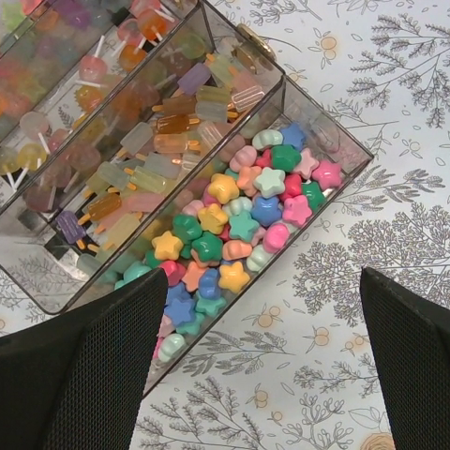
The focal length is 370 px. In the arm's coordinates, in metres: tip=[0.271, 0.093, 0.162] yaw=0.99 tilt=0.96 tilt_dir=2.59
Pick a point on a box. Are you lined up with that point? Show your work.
Box: pixel (336, 131)
Where the gripper would land if lowered straight down: (272, 268)
Error right in the image ≈ 0.044 m
Error up in the image ≈ 0.092 m
Image right, in the arm's axes = (cos(yaw), sin(yaw)) = (cos(0.99), sin(0.99)) = (0.549, 0.836)
Image up, in the arm's axes = (-sin(yaw), cos(yaw)) = (-0.836, 0.549)
Move = error right × image right + error up × image up = 0.044 × (0.549, 0.836) + 0.092 × (-0.836, 0.549) = (-0.053, 0.087) m
New position = tip + move = (0.271, 0.093) + (-0.053, 0.087) = (0.218, 0.180) m
Distance to move = √((-0.053)² + 0.087²) = 0.102 m
Lined up (within 0.02 m)? 0.102 ≥ 0.02, so no
